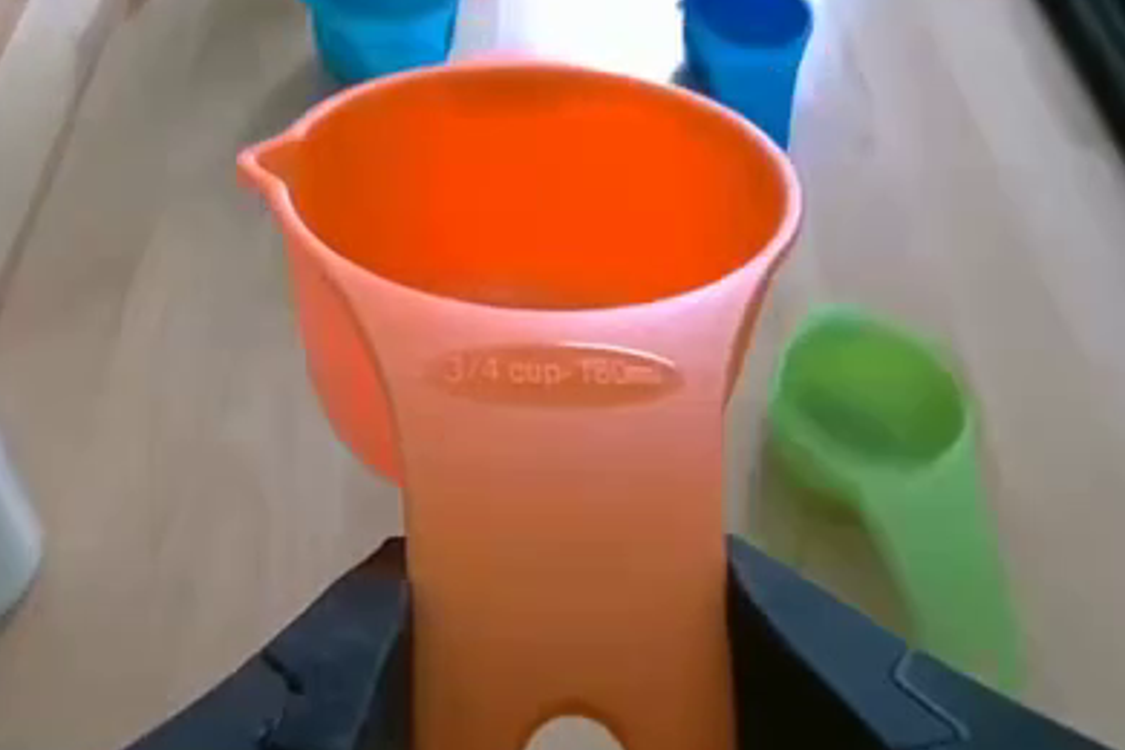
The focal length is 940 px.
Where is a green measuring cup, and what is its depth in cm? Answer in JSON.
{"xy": [869, 402], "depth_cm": 33.7}
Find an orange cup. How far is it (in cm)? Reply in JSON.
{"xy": [537, 209], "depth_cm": 16.7}
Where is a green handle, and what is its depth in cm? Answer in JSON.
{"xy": [921, 506], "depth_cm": 28.7}
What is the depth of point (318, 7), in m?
0.41
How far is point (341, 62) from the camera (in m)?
0.42
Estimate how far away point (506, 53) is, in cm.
45.8
